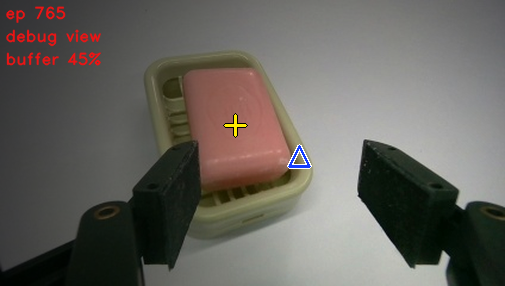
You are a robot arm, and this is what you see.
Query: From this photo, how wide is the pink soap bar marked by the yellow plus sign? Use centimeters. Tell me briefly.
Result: About 5 cm, judging by the image.
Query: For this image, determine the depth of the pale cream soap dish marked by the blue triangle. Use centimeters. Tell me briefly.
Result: Somewhere near 16 cm.
